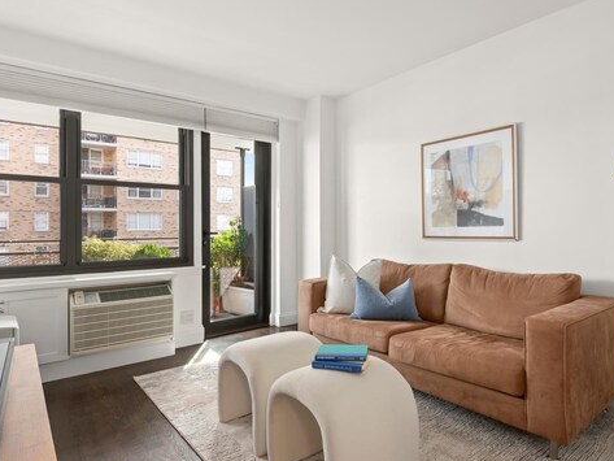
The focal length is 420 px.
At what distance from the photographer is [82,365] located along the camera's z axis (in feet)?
11.3

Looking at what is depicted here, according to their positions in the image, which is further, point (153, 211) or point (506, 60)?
point (153, 211)

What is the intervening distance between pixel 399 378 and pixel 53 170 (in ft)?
10.6

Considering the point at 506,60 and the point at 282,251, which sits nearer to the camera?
the point at 506,60

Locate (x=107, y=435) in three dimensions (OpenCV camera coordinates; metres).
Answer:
(-1.09, 1.12, 2.39)

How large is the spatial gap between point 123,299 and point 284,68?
2.42m

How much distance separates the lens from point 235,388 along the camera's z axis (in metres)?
2.50

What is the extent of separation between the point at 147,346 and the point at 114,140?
183 centimetres

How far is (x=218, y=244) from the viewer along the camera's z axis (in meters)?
4.49

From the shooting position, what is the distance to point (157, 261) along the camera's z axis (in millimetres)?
4046

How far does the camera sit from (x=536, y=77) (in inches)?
111

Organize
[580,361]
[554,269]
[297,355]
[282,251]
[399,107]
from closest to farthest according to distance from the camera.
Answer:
[580,361], [297,355], [554,269], [399,107], [282,251]

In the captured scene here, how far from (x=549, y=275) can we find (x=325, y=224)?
2373mm

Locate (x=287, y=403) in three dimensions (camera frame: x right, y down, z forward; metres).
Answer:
(-0.09, 0.80, 1.95)

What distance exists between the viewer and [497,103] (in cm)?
307

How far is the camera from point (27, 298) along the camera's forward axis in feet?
10.6

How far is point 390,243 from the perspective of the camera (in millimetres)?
3971

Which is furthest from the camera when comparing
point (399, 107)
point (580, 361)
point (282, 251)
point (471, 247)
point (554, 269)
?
point (282, 251)

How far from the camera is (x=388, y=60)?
3568 millimetres

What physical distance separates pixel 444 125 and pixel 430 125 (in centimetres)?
15

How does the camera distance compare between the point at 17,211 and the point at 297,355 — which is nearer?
the point at 297,355

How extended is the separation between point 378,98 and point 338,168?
0.87 m

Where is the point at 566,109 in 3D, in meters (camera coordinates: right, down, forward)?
(1.73, -0.81, 2.66)
